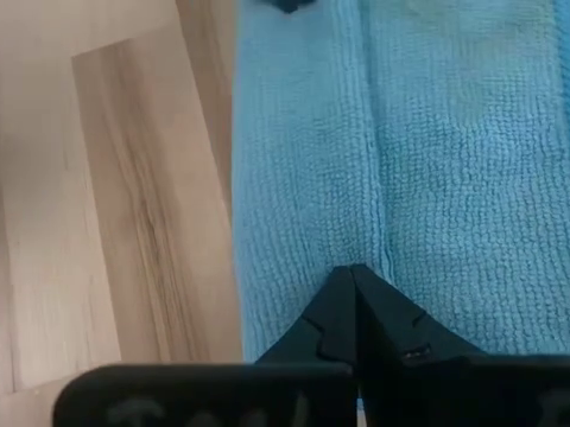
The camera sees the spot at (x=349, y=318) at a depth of 7.3 centimeters.
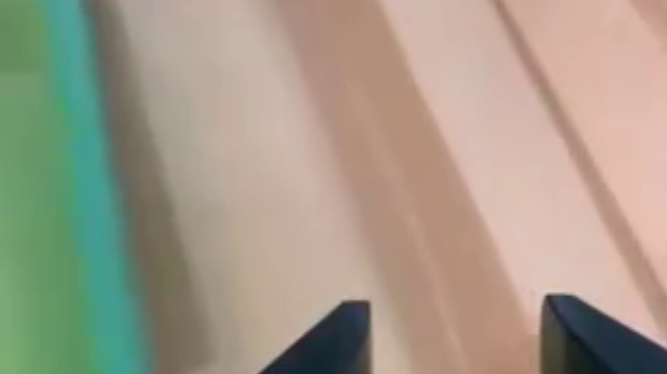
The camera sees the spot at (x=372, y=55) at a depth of 29.8 centimeters.
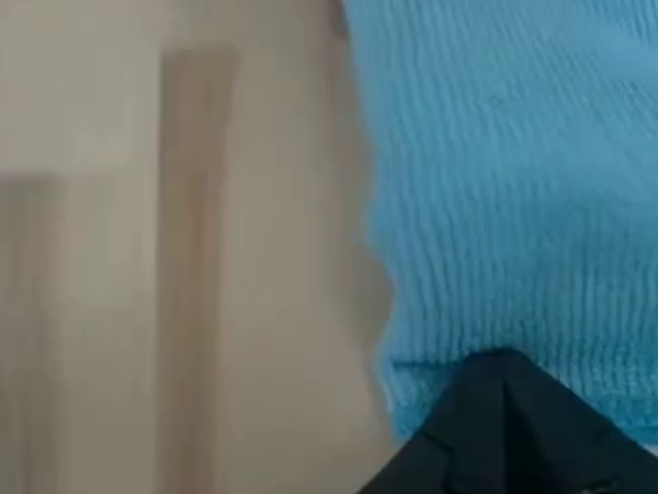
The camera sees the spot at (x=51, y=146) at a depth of 12.3 centimeters.
